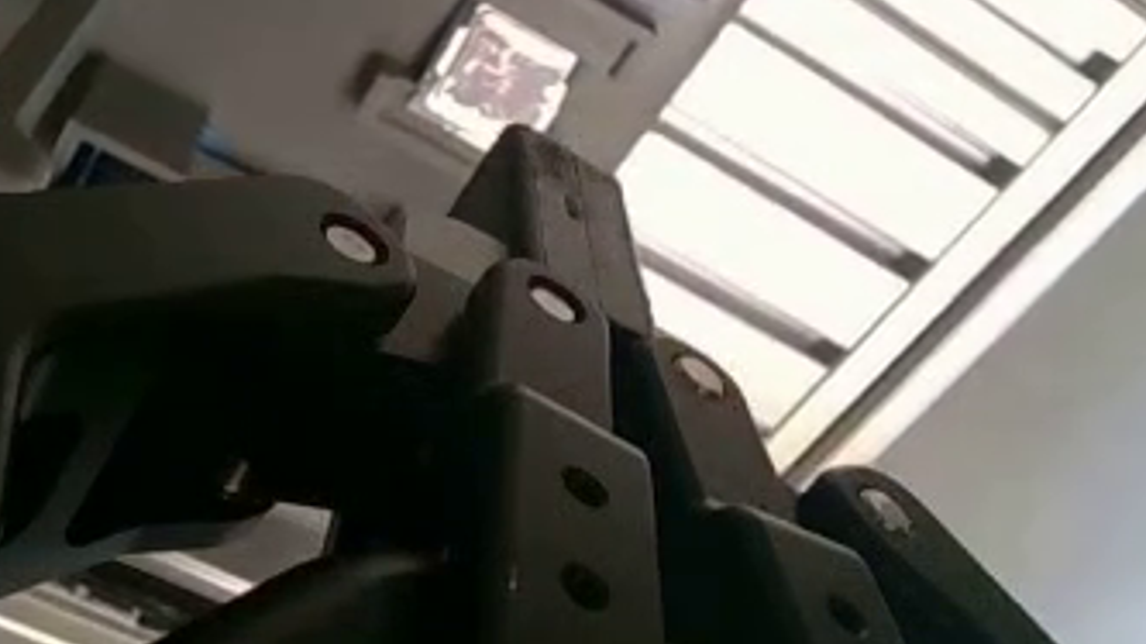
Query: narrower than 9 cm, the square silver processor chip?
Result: Yes
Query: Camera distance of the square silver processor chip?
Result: 36.5 cm
